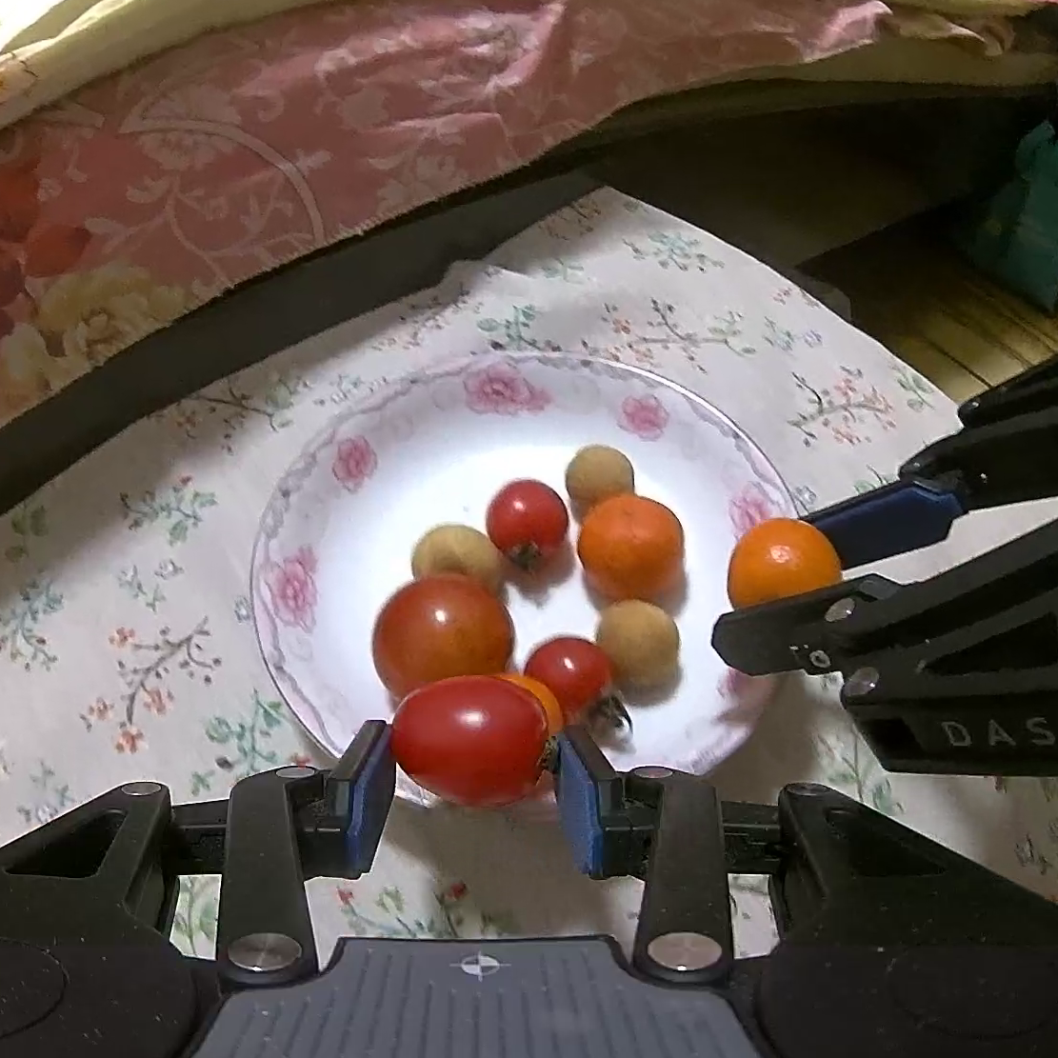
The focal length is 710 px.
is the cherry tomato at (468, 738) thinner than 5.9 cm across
Yep.
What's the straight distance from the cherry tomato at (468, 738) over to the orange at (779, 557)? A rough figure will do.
Roughly 9 cm.
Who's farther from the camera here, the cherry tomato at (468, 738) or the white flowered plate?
The white flowered plate.
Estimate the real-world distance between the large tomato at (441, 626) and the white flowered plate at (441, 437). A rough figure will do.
Roughly 10 cm.
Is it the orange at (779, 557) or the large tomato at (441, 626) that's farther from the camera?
The large tomato.
